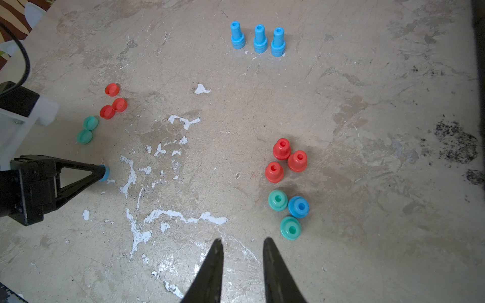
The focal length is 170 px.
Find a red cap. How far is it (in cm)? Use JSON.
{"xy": [282, 149], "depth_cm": 22.7}
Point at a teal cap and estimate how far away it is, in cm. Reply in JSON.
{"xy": [276, 198], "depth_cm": 21.2}
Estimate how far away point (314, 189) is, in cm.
23.6
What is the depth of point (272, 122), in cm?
27.7
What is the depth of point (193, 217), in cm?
25.0
